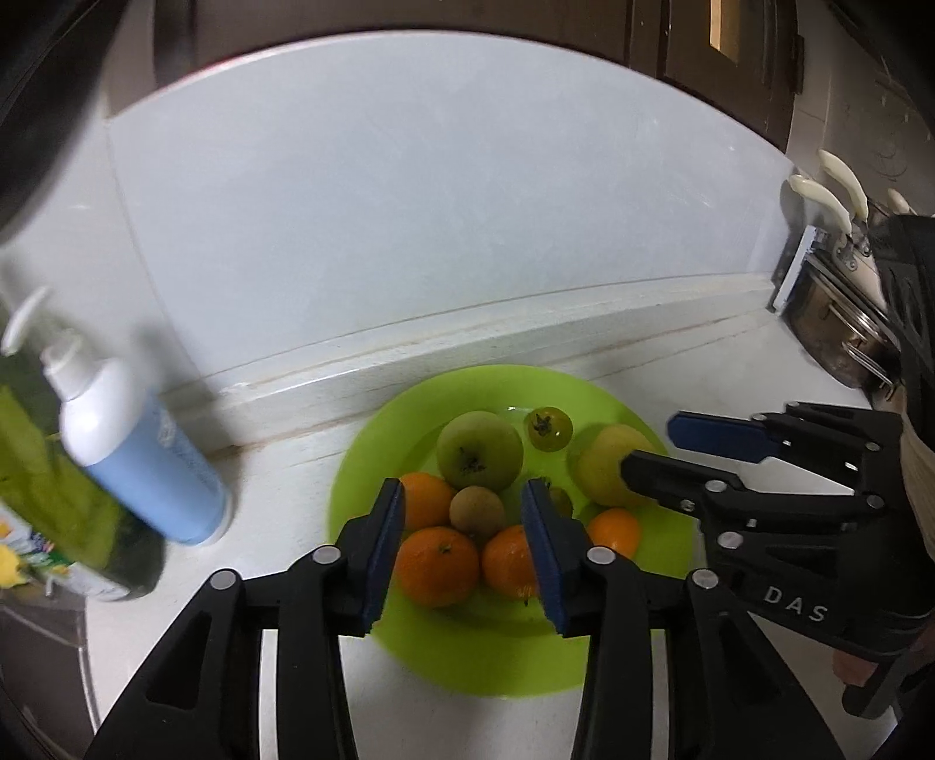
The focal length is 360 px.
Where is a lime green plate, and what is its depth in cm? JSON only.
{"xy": [467, 655], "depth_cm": 14.2}
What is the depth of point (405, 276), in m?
0.21
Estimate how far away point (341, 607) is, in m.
0.07
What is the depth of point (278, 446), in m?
0.24
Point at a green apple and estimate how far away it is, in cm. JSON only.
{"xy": [480, 449], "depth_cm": 18.9}
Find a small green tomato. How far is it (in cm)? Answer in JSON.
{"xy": [549, 428], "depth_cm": 21.9}
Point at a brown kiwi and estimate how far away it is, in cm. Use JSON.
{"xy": [477, 513], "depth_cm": 17.1}
